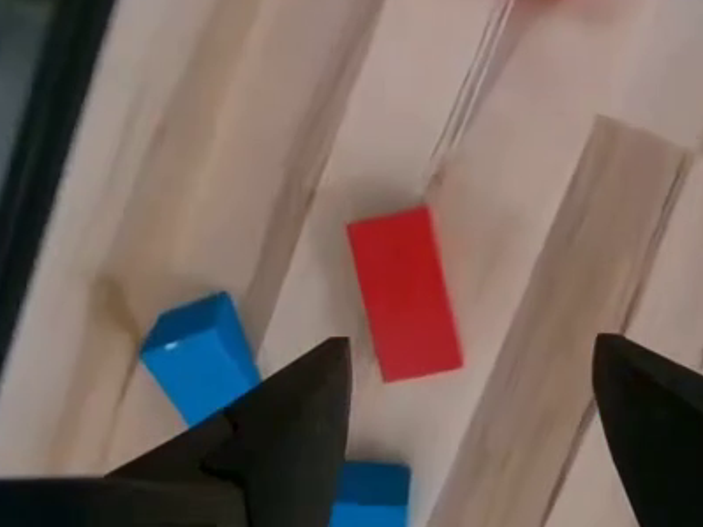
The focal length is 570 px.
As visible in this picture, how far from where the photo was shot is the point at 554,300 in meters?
0.21

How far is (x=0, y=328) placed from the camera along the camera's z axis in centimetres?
24.7

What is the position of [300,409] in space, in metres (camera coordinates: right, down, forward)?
(-0.006, 0.020, 0.078)

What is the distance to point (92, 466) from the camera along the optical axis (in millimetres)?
247

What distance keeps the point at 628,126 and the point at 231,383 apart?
17.5 cm

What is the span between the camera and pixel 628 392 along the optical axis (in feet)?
0.28

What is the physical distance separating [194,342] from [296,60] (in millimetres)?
109

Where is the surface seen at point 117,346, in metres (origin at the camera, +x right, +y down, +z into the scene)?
(-0.091, 0.033, 0.239)

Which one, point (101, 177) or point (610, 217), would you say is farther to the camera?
point (101, 177)

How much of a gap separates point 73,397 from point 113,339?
3.0cm

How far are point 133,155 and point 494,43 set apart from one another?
143 mm

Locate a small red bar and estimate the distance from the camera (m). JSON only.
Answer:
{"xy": [406, 291], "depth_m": 0.207}

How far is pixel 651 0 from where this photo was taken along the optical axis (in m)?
0.19

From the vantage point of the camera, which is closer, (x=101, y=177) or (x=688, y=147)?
(x=688, y=147)

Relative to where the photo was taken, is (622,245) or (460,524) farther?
(460,524)

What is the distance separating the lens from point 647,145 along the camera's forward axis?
19.9 centimetres

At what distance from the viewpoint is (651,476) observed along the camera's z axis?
0.08 metres

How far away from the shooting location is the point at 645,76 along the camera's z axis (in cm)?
19.7
